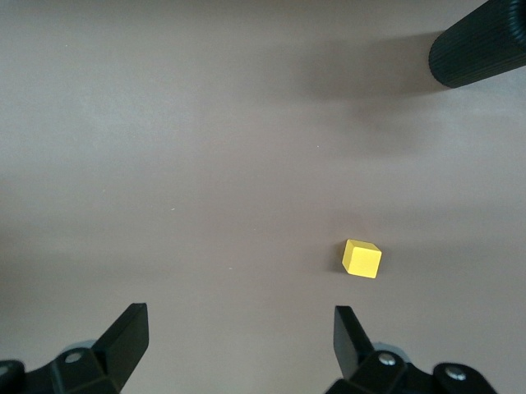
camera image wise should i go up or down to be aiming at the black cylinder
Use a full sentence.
In the gripper's camera frame, the direction toward the black cylinder is up.
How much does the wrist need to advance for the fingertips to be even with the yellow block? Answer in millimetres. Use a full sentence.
Measured along the approach axis, the fingertips are short of the yellow block by 363 millimeters.
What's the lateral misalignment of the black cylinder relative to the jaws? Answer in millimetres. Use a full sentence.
With respect to the gripper tips, the lateral displacement of the black cylinder is 288 millimeters to the right.
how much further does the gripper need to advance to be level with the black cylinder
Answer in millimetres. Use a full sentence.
Along the tool axis, the black cylinder sits beyond the tool tip by 259 millimeters.
